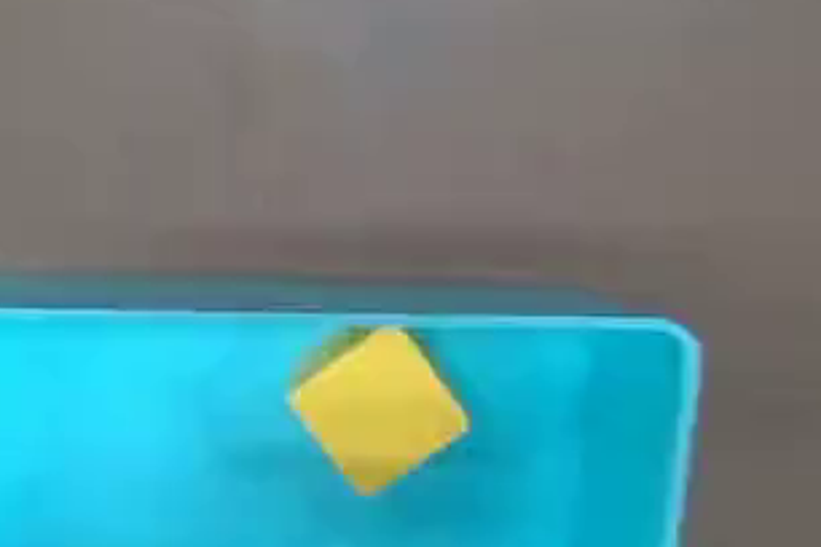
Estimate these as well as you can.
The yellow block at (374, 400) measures 4.9 cm across.
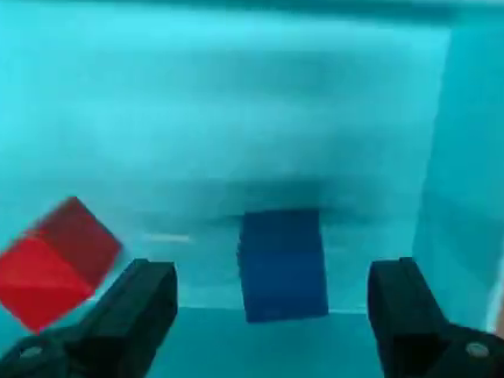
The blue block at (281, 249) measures 4.7 cm across.
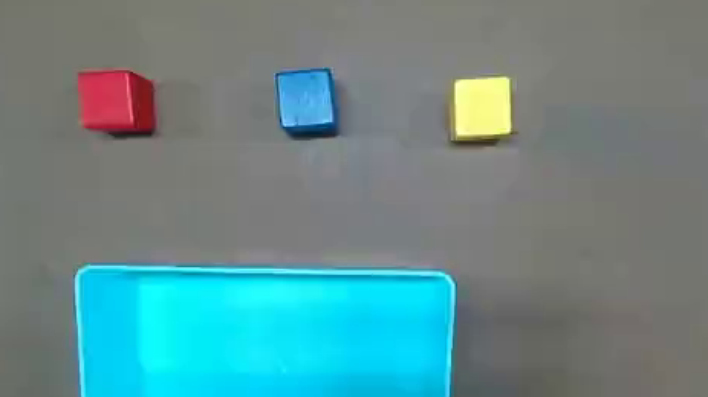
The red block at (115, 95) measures 6.3 cm across.
